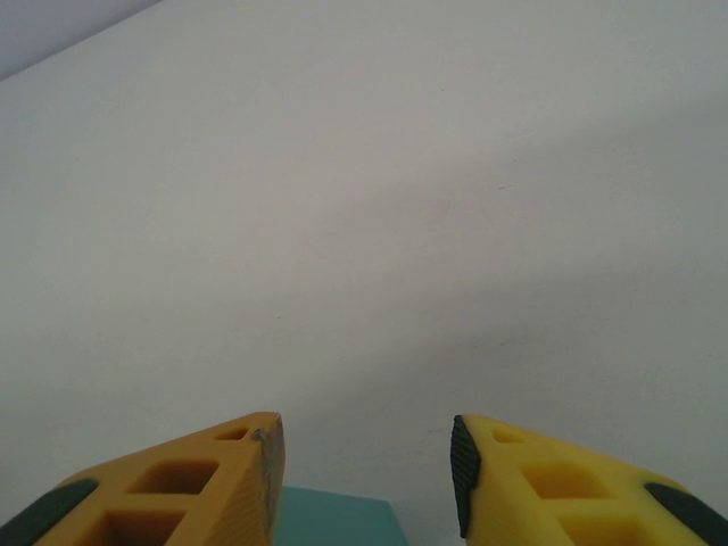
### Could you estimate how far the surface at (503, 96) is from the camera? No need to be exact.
About 24 centimeters

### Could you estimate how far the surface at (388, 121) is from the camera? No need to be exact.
About 27 centimeters

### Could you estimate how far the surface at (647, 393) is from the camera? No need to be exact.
About 16 centimeters

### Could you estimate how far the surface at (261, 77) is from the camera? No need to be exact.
About 35 centimeters

